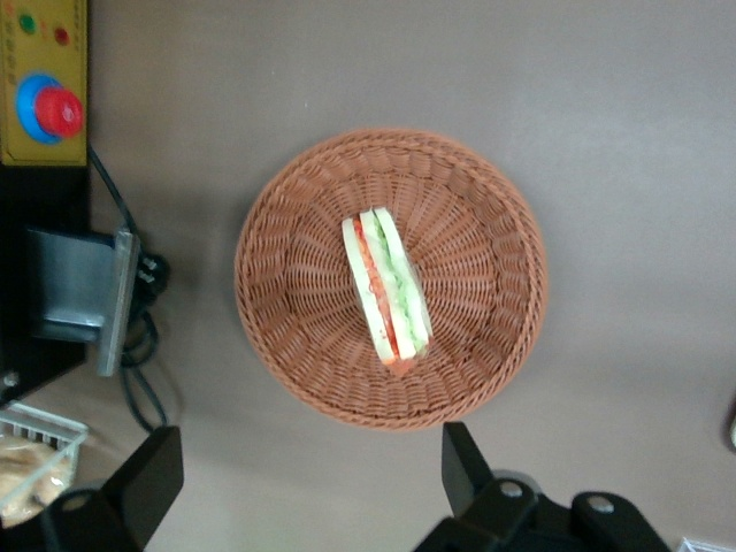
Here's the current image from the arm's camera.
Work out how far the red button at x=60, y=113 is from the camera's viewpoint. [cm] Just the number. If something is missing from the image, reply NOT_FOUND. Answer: 39.3
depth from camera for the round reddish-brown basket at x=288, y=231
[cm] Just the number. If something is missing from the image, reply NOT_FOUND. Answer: 45.3
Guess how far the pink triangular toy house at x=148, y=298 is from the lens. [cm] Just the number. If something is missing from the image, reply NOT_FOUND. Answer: NOT_FOUND
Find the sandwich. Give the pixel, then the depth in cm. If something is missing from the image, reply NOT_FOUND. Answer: x=388, y=293, 37.7 centimetres
